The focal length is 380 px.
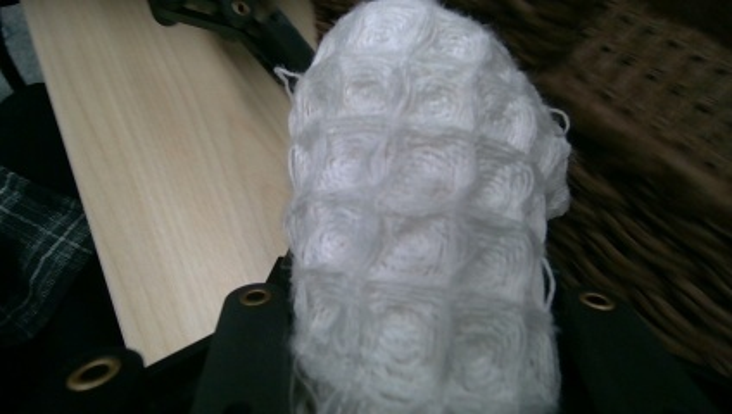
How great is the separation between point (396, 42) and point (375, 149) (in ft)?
0.07

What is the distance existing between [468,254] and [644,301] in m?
0.07

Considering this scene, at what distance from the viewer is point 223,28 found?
14.0 centimetres

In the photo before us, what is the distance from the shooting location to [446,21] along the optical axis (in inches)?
2.92

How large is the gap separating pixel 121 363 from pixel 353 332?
0.123 ft

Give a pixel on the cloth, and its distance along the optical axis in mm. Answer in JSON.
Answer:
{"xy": [423, 233], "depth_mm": 64}

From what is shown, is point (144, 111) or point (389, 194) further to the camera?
point (144, 111)

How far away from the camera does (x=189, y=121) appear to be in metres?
0.17

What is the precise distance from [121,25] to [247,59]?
3.06 inches

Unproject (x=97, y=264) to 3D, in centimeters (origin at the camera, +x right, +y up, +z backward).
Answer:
(-15.0, -3.3, -20.9)

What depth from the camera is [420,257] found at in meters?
0.06

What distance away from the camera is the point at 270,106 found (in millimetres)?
174

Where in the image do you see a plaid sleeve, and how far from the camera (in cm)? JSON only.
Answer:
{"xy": [33, 240], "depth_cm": 20.6}

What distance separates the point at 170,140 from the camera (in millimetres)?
167

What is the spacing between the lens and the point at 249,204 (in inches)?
6.01

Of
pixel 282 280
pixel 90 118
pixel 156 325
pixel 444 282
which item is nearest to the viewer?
pixel 444 282

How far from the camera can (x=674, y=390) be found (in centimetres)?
5.3

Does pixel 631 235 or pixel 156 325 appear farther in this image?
pixel 156 325

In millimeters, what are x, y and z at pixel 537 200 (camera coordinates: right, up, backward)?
(33, 1, -71)
